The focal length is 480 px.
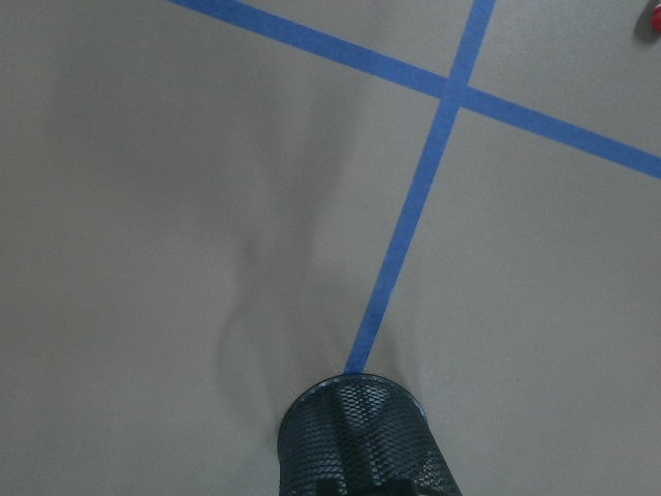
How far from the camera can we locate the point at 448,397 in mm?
260

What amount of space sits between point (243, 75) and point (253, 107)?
15mm

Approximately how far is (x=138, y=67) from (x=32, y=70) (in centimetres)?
4.7

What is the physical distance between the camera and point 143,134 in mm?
222

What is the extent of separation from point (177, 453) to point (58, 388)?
69mm

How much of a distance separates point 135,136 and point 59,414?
0.147 meters

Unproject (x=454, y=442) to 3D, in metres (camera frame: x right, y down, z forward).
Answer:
(0.069, 0.107, 0.265)

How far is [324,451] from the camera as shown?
0.210 meters

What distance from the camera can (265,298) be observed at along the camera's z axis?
9.50 inches

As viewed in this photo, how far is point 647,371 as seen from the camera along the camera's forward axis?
0.872 ft

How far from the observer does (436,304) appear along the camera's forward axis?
0.249 metres

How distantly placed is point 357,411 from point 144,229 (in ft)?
0.439

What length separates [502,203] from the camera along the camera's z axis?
0.791ft

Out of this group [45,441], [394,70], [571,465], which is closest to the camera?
[394,70]

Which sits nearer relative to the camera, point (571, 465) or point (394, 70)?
point (394, 70)

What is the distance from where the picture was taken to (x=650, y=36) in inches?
9.07

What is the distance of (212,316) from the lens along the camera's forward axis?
241mm

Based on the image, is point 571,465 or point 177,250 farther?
point 571,465

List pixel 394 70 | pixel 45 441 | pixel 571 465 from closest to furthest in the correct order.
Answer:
pixel 394 70 → pixel 45 441 → pixel 571 465

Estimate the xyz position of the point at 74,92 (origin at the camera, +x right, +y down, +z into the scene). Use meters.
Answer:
(-0.116, -0.071, 0.216)

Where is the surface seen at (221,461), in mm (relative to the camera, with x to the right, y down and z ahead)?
(-58, 113, 257)

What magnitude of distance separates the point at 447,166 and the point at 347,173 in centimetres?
5.0
